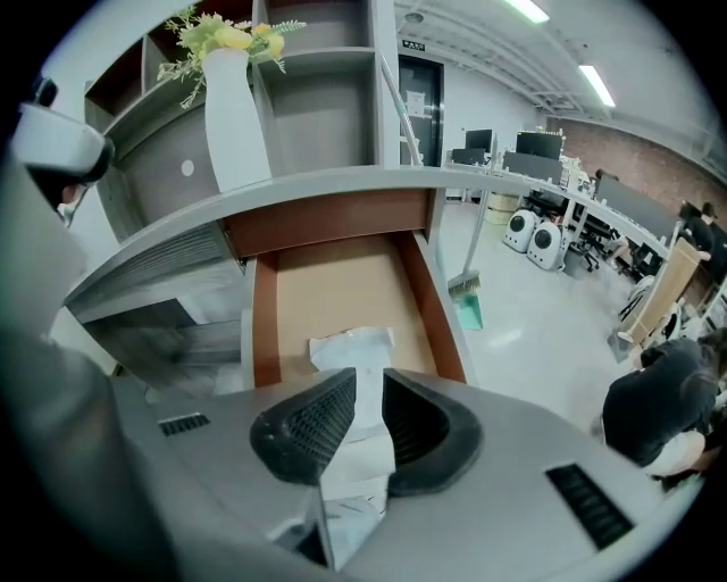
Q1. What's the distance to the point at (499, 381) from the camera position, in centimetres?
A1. The photo places the point at (499, 381) at a depth of 62.7 cm.

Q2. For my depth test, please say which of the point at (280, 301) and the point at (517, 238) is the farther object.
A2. Measured from the camera, the farther of the point at (280, 301) and the point at (517, 238) is the point at (517, 238).

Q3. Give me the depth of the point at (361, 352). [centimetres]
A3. Measured from the camera, the point at (361, 352) is 17.9 cm away.

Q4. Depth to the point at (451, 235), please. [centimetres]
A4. The distance from the camera to the point at (451, 235) is 185.2 cm.

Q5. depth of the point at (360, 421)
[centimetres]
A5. The distance from the camera to the point at (360, 421) is 14.2 cm.

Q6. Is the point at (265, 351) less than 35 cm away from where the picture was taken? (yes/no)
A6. Yes.

